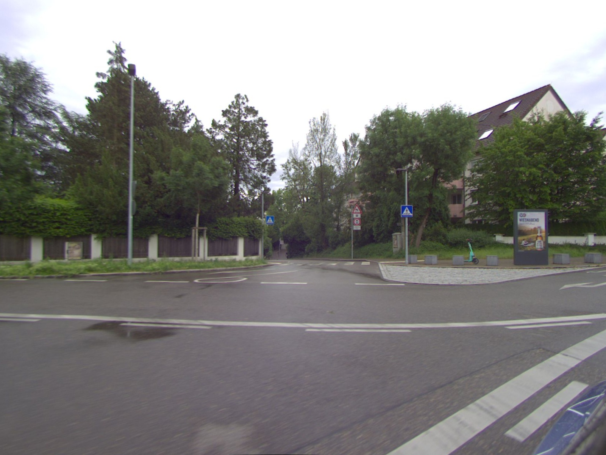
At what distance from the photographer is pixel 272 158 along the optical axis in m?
29.4

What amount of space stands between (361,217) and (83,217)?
22.9 meters

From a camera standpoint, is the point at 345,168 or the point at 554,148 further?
the point at 345,168

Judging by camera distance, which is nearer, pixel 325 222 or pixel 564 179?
pixel 564 179

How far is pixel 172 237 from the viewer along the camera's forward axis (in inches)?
880

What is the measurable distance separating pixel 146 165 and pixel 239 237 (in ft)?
23.9

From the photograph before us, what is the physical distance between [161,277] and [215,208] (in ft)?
47.5

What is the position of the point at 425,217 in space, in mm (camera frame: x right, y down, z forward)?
(8592, -705, 27279)

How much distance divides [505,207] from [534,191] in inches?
170

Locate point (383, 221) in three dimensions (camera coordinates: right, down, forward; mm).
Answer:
(7043, -546, 33794)

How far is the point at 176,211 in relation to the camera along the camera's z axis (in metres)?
21.1

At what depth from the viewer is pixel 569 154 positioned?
26093 mm

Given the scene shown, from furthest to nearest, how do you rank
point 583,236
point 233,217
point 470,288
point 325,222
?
point 325,222, point 583,236, point 233,217, point 470,288

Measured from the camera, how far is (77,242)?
765 inches

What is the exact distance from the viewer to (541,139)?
26.5 meters

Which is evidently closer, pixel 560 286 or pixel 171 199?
pixel 560 286

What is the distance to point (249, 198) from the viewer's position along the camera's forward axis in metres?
29.5

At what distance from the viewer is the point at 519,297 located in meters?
8.57

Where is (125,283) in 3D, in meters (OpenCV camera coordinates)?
(-5.47, 1.67, 11.23)

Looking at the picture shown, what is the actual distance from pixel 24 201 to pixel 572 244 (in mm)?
31332

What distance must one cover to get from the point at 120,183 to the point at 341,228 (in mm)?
28251

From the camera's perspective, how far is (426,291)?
32.2 feet

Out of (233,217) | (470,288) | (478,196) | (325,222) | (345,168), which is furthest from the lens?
(345,168)
